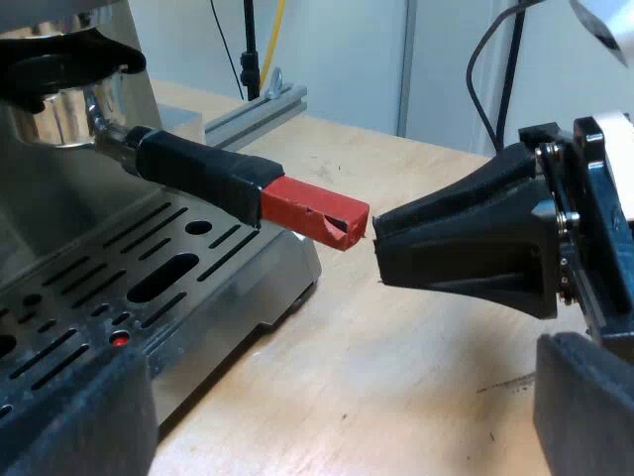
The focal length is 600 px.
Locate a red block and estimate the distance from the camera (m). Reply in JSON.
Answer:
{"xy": [309, 208], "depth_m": 0.258}

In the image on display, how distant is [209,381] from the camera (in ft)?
1.238

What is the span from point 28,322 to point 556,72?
1.160 meters

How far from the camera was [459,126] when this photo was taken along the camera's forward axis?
4.226 feet

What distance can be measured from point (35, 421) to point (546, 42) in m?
1.295

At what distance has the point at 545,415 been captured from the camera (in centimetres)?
11.6

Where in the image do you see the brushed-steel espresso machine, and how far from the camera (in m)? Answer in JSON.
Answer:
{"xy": [59, 238], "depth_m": 0.394}

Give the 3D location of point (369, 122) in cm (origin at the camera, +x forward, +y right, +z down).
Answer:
(134.0, 9.8, -29.1)

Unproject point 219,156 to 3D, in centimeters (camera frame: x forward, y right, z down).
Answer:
(28.9, -5.1, -4.7)

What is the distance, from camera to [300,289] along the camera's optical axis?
1.386 feet

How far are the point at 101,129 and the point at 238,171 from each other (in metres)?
0.081

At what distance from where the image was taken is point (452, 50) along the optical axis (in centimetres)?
120.9

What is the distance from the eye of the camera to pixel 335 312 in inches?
17.08

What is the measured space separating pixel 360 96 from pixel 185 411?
1063 mm

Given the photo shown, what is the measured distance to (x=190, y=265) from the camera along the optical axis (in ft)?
1.300

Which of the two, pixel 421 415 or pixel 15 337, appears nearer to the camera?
pixel 15 337

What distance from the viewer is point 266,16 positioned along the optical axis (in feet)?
3.861

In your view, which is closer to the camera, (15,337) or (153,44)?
(15,337)

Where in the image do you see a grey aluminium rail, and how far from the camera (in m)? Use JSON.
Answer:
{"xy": [260, 107], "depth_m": 0.698}

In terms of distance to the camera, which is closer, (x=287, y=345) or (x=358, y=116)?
(x=287, y=345)
